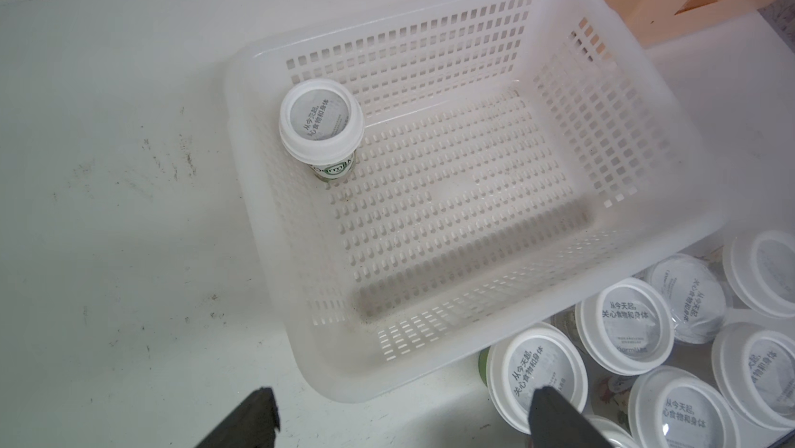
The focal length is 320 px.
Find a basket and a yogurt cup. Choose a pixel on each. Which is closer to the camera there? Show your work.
Basket: pixel (527, 181), depth ~ 35.3 cm
Yogurt cup: pixel (321, 117), depth ~ 26.5 cm
Depths: 26.5 < 35.3
Closer: yogurt cup
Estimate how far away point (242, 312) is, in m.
0.29
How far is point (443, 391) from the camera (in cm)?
28.8
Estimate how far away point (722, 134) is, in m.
0.40
